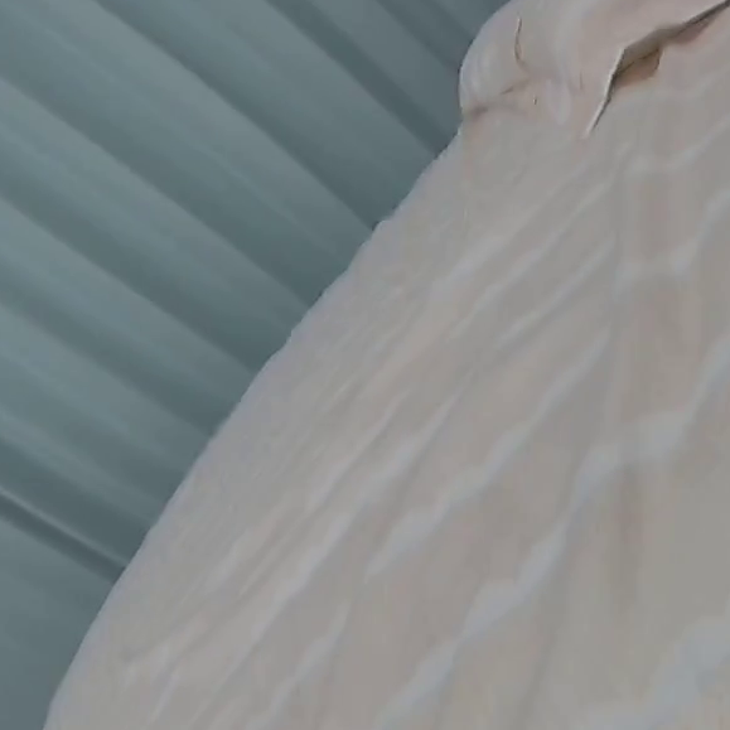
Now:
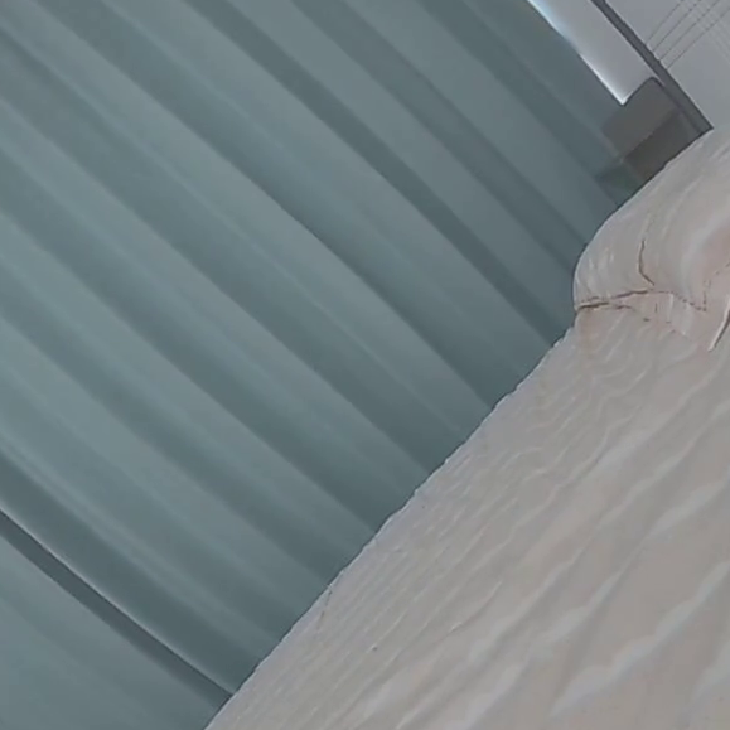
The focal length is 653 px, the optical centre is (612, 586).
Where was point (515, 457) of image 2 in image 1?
[382, 279]
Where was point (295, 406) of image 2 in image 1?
[162, 250]
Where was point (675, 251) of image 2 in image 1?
[550, 27]
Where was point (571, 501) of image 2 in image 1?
[423, 318]
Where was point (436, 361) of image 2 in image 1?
[314, 186]
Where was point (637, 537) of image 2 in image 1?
[480, 351]
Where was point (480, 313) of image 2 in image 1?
[361, 130]
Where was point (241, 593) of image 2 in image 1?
[125, 460]
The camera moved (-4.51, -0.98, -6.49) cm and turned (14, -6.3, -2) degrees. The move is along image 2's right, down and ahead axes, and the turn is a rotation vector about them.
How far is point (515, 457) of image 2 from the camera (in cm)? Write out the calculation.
Same point in image 1: (382, 279)
Lens distortion: too large to triangulate
Estimated depth: about 81.5 cm
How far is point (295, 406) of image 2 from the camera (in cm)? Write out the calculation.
Same point in image 1: (162, 250)
Lens distortion: too large to triangulate
Estimated depth: about 138.6 cm
